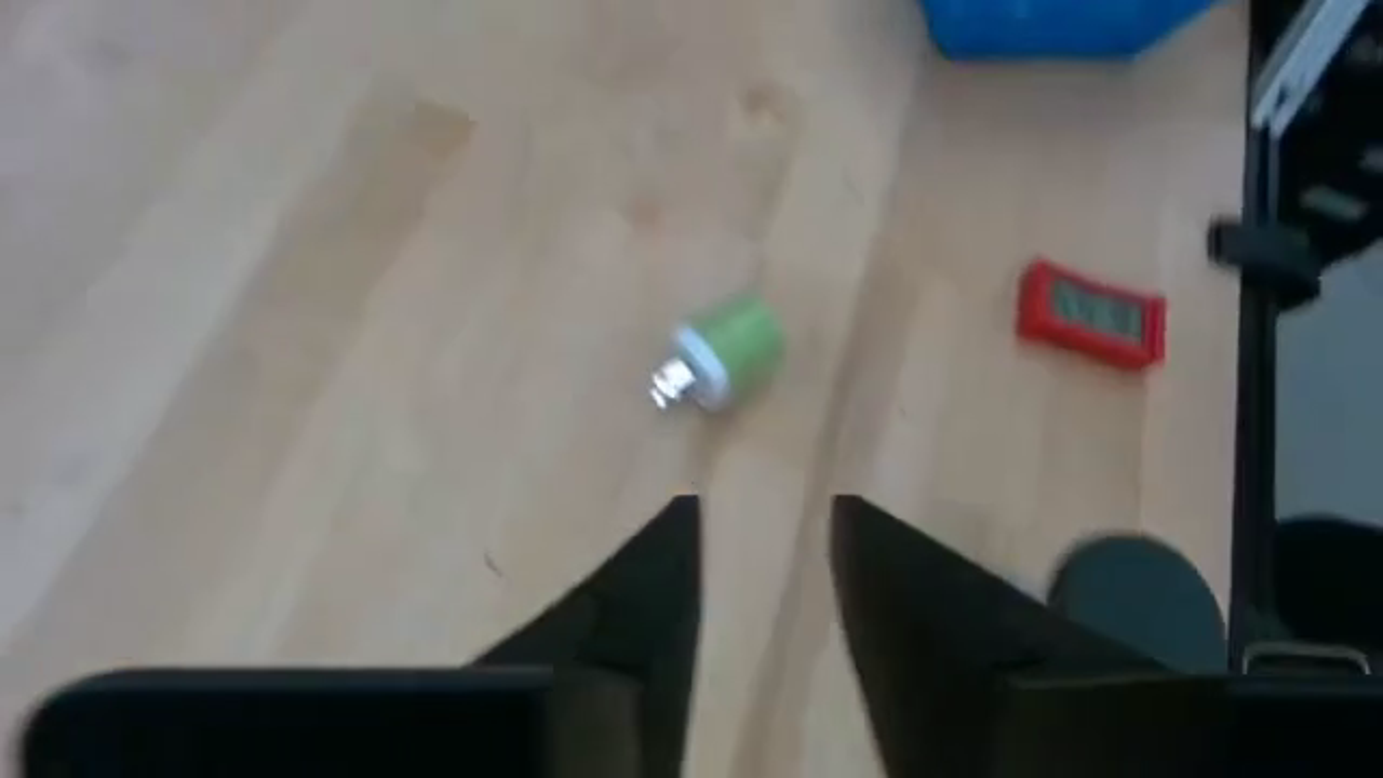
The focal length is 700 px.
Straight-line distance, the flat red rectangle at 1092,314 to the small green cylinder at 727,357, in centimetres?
Roughly 17.2 centimetres.

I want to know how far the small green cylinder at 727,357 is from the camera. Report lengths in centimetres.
Roughly 25.5 centimetres.

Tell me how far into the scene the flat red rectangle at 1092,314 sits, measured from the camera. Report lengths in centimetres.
Roughly 30.5 centimetres.

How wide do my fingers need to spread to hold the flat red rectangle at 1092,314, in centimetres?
Roughly 3.3 centimetres.

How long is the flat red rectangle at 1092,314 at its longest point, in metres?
Roughly 0.065 metres.

